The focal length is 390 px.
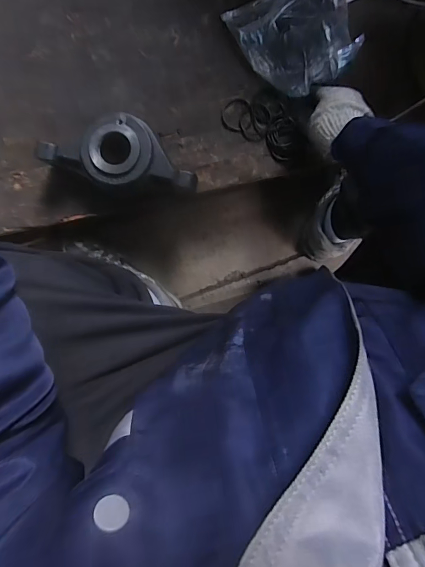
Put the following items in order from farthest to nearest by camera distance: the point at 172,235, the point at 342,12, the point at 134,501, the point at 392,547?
the point at 172,235, the point at 342,12, the point at 134,501, the point at 392,547

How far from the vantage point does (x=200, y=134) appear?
2.069ft

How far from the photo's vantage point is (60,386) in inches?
13.48

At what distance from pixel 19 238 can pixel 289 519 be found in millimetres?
679

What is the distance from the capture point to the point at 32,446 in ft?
0.840

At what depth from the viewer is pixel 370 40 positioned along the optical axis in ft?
2.560

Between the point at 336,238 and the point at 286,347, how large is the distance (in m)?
0.501

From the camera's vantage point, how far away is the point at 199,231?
0.762 metres

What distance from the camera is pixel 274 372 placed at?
0.749ft

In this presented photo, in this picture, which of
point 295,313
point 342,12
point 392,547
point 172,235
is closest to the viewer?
point 392,547

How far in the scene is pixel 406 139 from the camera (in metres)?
0.355

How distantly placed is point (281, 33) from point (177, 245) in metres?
0.404

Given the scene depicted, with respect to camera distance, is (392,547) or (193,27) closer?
(392,547)

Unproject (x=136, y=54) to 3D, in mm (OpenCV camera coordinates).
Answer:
(-125, -378, 612)

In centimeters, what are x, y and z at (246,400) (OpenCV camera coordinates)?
(1.9, 6.3, 22.6)

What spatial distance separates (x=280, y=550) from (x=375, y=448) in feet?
0.184

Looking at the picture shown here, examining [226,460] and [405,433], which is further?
[226,460]

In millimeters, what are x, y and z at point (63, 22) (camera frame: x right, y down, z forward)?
(-246, -431, 608)

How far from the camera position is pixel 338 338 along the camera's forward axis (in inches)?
8.56

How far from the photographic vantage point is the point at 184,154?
2.076 ft

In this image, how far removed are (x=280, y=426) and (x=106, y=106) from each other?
59.7 centimetres

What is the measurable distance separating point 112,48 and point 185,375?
587 millimetres

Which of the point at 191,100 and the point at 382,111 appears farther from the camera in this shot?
the point at 382,111
